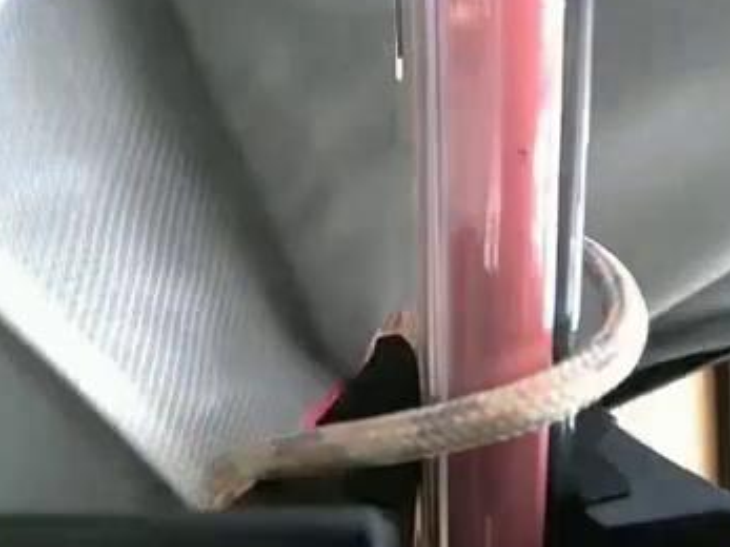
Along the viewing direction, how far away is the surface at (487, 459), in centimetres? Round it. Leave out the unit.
6

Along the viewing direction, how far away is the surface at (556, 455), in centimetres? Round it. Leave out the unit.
7

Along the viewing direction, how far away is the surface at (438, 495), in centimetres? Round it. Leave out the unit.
7

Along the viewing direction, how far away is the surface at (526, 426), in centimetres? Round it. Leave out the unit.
6

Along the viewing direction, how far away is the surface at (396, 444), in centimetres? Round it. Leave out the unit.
6

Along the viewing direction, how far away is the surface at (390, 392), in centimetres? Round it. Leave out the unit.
8

